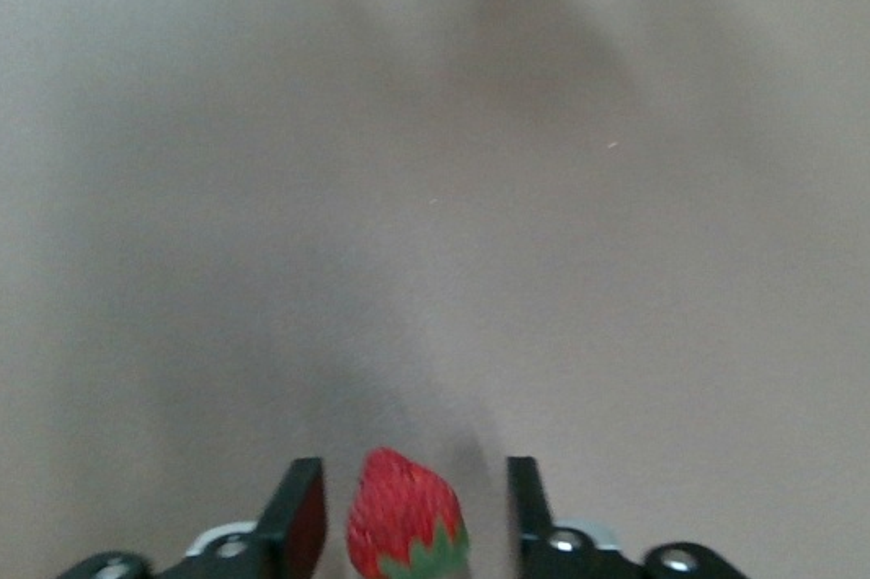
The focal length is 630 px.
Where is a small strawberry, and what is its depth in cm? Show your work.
Position in the image: (408, 535)
Opposite edges: (350, 517), (461, 517)
Size in the image = 461 - 350 = 111 px
True size ~ 3.0 cm
Depth = focal length * true size / size in the image = 630 * 3.0 / 111 = 17.0 cm
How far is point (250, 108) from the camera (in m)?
0.24
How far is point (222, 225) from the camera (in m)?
0.22
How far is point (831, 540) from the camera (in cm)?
18.4
